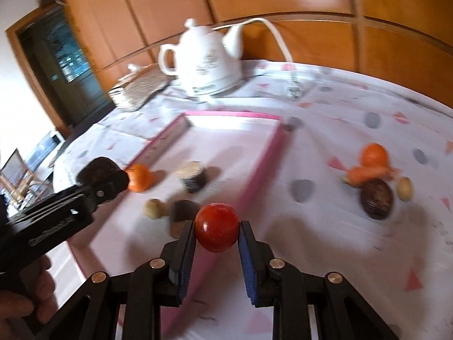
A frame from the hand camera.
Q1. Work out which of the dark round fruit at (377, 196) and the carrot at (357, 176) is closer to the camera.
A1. the dark round fruit

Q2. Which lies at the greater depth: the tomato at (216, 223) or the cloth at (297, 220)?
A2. the cloth

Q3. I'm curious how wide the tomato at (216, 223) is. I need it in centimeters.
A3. ~2.6 centimeters

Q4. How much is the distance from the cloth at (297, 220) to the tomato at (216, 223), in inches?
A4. ~4.1 inches

